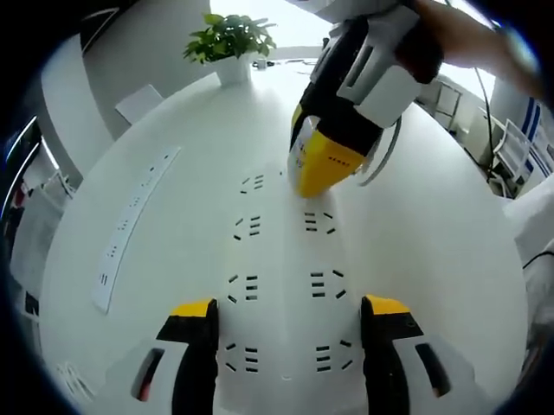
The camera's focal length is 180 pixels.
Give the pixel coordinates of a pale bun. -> Can't see any pale bun
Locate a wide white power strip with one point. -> (281, 285)
